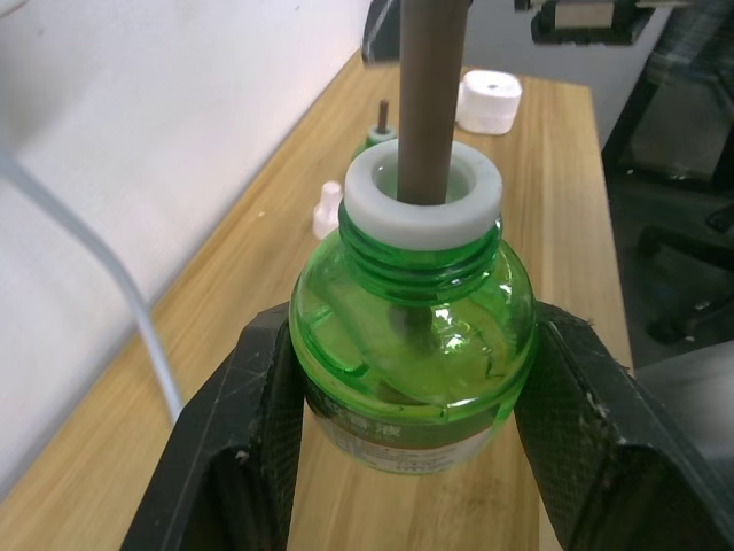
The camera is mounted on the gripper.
Prompt: Given the bottle at <411, 318> and the small white cap at <322, 215>, return the one farther from the camera. Tell me briefly.
Response: The small white cap is farther.

Prompt: Could a parallel gripper set to 7 centimeters close around the bottle at <411, 318>?
Response: Yes.

